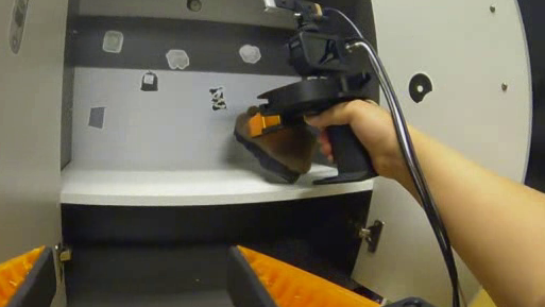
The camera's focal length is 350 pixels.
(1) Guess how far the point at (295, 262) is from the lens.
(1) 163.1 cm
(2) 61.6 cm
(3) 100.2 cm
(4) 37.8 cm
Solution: (2)
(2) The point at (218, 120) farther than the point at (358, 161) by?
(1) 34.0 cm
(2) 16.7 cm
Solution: (1)
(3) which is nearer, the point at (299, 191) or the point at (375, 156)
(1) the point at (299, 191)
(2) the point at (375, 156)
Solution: (2)
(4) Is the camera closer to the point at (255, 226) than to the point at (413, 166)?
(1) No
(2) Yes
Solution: (1)
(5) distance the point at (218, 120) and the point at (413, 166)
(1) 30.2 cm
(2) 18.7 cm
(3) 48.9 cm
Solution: (3)
